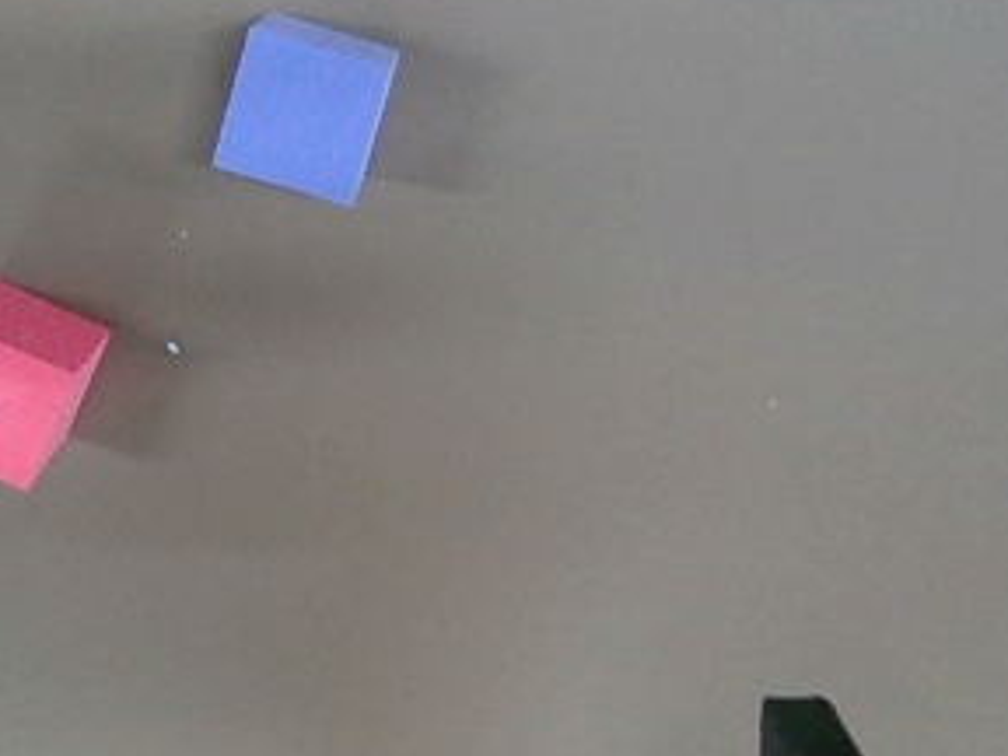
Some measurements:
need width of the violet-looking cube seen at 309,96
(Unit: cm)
6.1 cm.

